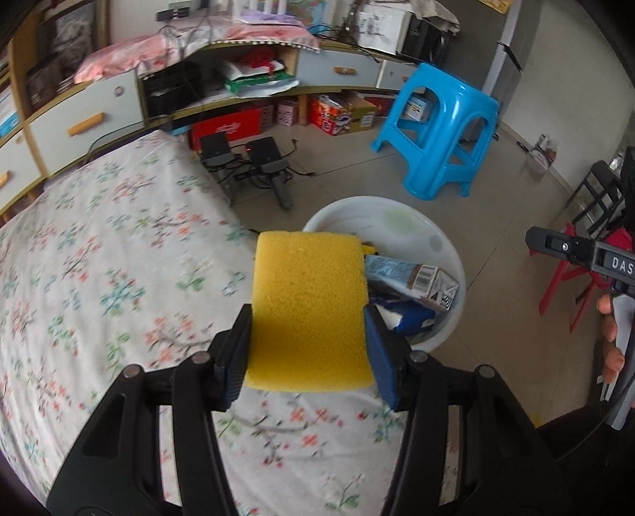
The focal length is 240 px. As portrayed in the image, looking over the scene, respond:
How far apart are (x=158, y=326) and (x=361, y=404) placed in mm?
158

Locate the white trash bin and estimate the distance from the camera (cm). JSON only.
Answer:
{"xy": [445, 254], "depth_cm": 25.8}

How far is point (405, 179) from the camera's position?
2.773ft

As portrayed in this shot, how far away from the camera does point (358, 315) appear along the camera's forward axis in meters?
0.111

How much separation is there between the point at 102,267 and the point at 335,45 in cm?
103.0

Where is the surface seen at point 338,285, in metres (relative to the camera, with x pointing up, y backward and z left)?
(-0.018, -0.119, -0.015)

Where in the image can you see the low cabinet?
(79, 115)

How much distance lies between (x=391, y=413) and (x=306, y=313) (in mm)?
110

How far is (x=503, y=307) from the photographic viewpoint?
0.589 metres

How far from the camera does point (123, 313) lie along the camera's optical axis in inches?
5.97

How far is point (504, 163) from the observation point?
4.421 ft

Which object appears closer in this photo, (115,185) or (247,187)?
(115,185)

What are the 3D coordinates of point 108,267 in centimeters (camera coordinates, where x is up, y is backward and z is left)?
(-1.6, -17.1, 18.6)

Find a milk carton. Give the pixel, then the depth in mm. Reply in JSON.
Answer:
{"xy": [413, 278], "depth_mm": 227}

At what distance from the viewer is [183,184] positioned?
0.792 ft

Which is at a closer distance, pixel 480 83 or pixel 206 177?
pixel 206 177

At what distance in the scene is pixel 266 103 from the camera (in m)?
0.878

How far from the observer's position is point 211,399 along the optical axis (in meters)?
0.062

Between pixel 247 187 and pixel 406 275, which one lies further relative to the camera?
pixel 247 187

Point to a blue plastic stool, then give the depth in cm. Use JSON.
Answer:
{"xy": [441, 127], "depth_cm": 64.9}

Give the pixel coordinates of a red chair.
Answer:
(554, 286)

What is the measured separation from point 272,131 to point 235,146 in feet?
0.625

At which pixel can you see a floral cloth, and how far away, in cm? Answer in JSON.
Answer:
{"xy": [99, 278], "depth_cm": 16.3}
